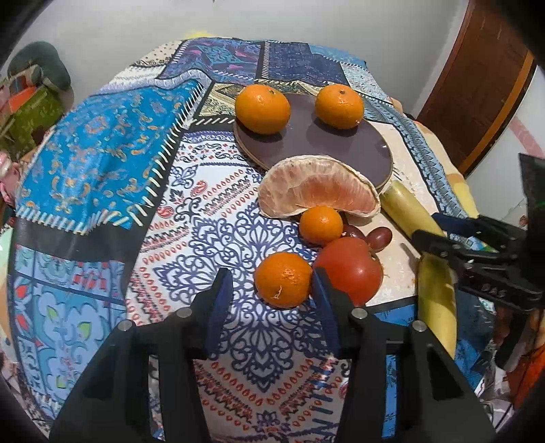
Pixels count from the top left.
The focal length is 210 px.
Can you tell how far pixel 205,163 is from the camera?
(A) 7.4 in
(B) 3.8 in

(A)

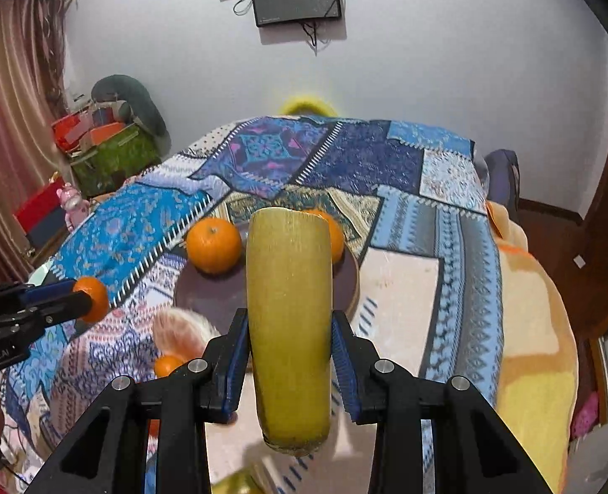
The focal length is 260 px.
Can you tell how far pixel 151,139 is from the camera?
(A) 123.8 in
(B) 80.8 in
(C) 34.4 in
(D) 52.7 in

(D)

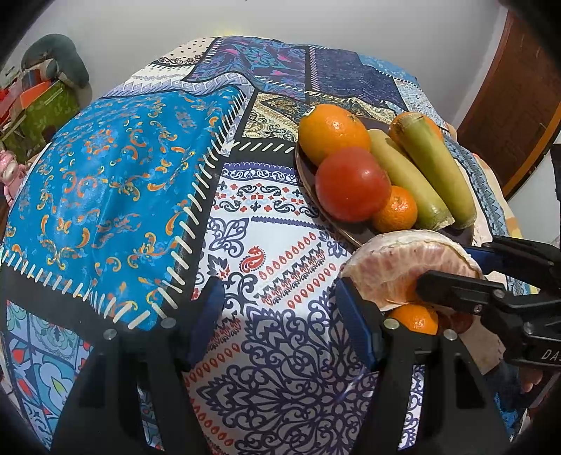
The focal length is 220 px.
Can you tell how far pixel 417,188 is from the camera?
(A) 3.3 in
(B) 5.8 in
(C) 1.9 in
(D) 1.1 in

(B)

